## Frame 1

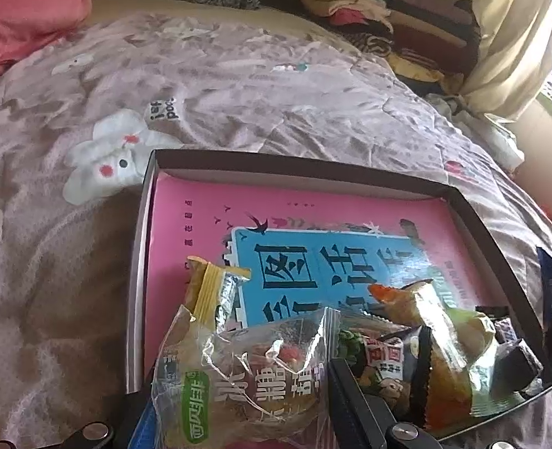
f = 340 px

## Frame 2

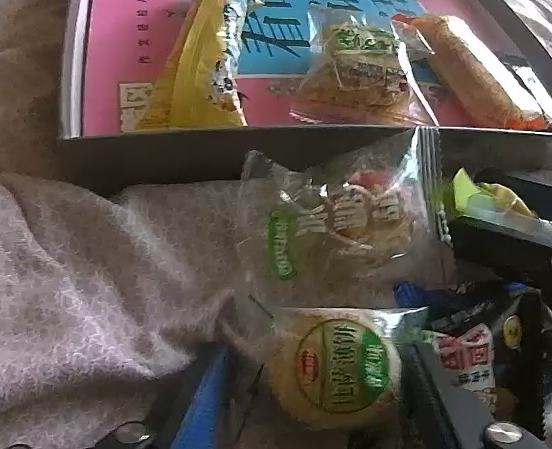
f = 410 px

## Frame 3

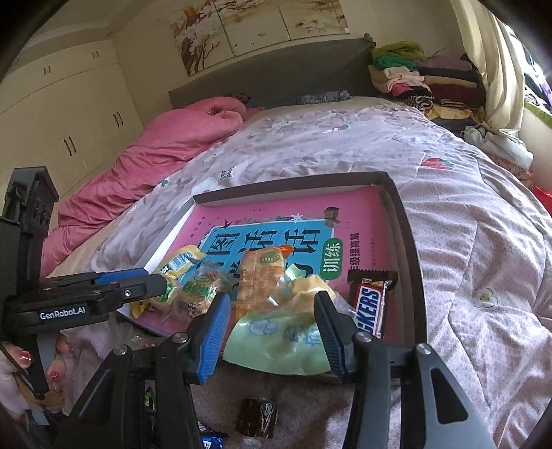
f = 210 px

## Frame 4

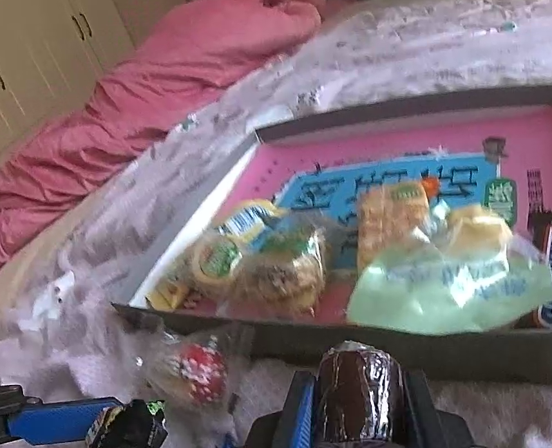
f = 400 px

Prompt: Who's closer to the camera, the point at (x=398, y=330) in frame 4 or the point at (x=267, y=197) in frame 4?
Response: the point at (x=398, y=330) in frame 4

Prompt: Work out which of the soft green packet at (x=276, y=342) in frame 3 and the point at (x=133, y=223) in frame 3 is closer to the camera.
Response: the soft green packet at (x=276, y=342) in frame 3

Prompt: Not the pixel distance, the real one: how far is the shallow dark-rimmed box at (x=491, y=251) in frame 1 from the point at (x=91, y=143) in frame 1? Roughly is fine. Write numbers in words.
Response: three hundred eighty-three millimetres

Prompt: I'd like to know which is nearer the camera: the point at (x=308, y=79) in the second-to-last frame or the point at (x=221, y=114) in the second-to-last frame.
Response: the point at (x=221, y=114) in the second-to-last frame

